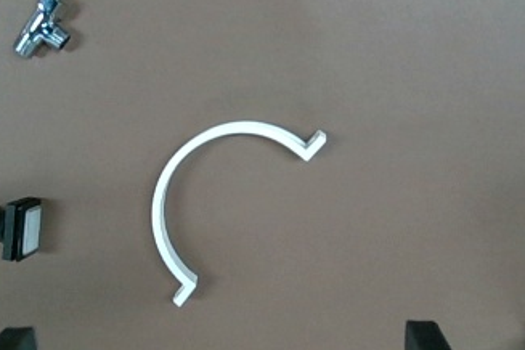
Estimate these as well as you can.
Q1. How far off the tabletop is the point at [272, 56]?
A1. 0.0 cm

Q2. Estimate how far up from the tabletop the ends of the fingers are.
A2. 39.1 cm

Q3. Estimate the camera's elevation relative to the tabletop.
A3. 55.2 cm

